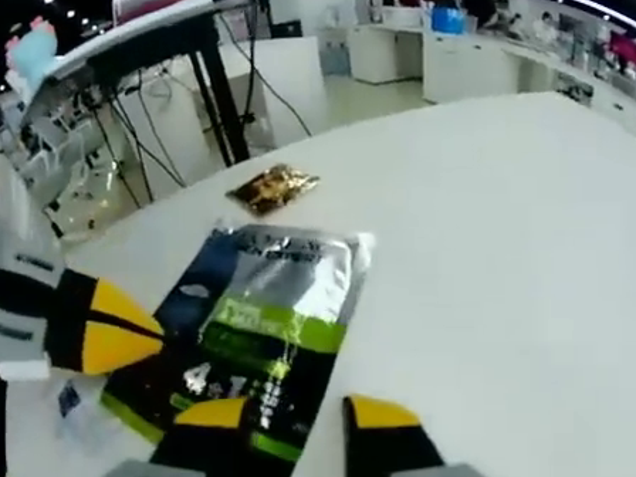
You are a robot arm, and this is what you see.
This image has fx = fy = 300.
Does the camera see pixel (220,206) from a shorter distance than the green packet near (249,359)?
No
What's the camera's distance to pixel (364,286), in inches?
6.5 in
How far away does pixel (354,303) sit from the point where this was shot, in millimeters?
158 mm
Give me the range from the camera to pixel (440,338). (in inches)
5.3 in
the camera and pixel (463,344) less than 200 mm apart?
Yes
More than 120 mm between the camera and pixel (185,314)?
Yes
